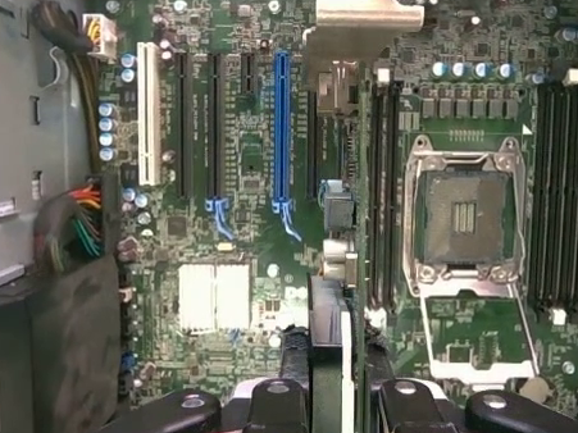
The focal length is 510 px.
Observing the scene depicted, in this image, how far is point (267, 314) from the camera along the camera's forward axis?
1.084 feet

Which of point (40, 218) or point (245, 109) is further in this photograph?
point (245, 109)

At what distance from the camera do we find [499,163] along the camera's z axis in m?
0.31

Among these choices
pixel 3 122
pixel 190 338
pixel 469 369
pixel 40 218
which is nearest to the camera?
pixel 3 122

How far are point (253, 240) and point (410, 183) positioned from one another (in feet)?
0.35

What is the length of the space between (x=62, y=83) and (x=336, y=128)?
0.16 meters

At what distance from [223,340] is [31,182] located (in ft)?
0.50

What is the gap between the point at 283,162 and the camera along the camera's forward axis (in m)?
0.31

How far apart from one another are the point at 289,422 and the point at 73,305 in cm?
19.2

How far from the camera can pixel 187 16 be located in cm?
30.6

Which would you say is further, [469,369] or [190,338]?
[190,338]

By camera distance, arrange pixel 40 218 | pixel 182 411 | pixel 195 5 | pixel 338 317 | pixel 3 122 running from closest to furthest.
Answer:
pixel 182 411 → pixel 338 317 → pixel 3 122 → pixel 40 218 → pixel 195 5

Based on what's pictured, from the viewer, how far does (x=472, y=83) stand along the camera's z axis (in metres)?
0.30

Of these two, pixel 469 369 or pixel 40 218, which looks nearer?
pixel 40 218

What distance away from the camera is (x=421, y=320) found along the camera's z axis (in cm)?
32.6

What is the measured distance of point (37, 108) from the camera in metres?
0.26

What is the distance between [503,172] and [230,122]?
0.570 feet

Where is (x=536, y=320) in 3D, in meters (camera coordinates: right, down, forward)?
(0.158, 0.067, 0.318)

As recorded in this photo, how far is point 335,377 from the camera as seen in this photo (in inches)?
5.20

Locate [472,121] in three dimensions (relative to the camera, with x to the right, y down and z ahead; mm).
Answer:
(115, -60, 309)

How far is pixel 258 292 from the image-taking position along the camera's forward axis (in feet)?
1.08

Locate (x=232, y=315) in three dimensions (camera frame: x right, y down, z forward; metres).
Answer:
(-0.036, 0.063, 0.327)

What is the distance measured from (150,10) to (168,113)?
0.208 feet
